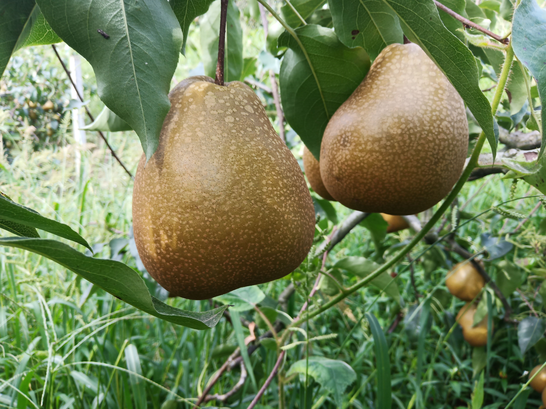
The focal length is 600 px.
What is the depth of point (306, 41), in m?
0.351
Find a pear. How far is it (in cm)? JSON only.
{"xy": [219, 196], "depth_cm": 27.1}
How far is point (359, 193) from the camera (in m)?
0.325
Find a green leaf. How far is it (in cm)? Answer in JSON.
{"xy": [322, 87], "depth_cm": 36.8}
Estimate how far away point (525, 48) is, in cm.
25.6
